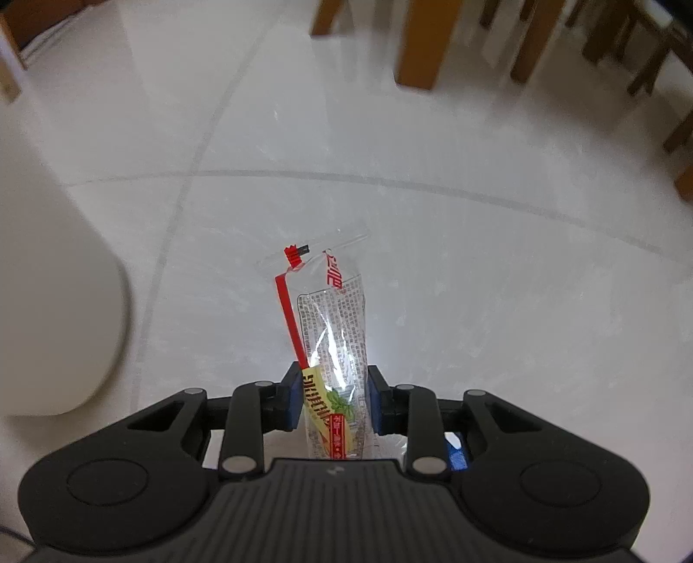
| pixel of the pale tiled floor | <498, 260> |
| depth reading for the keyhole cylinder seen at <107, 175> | No keyhole cylinder visible. |
